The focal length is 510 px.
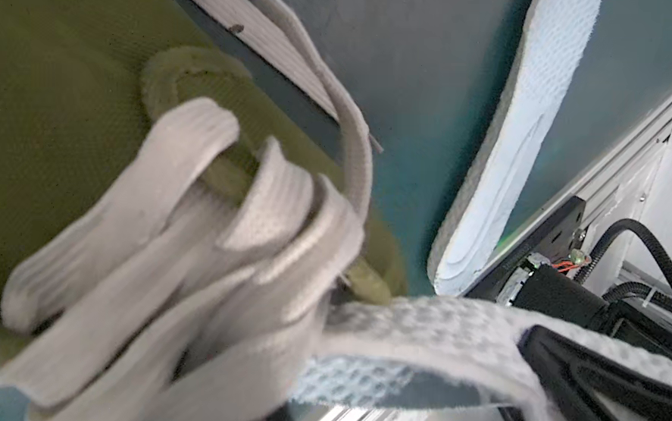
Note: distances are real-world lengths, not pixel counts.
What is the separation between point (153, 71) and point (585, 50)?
35.5 cm

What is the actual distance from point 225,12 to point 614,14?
1.107 ft

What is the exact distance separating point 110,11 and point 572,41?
0.32 metres

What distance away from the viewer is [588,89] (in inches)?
16.48

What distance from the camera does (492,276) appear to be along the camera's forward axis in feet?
1.50

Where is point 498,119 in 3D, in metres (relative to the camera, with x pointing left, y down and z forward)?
(-0.096, -0.054, 0.330)

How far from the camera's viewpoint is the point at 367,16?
209mm

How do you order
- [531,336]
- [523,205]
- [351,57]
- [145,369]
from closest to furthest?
[145,369], [531,336], [351,57], [523,205]

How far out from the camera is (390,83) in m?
0.24

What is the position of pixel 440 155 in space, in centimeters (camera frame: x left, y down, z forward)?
(-5.8, -3.1, 30.8)

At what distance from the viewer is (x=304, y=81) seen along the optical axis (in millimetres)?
191

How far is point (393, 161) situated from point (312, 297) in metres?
0.19

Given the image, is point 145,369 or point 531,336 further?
point 531,336

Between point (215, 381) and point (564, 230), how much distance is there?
1.560 feet

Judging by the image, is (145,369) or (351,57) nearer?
(145,369)

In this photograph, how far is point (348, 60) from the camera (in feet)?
0.70

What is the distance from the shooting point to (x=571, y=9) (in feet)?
1.07

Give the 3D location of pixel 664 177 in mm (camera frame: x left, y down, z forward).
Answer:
(-377, -44, 684)

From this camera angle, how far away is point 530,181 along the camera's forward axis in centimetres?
42.6

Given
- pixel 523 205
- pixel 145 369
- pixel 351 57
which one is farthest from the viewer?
pixel 523 205

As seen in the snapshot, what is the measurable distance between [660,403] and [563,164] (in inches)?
11.32

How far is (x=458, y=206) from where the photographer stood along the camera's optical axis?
0.35 meters
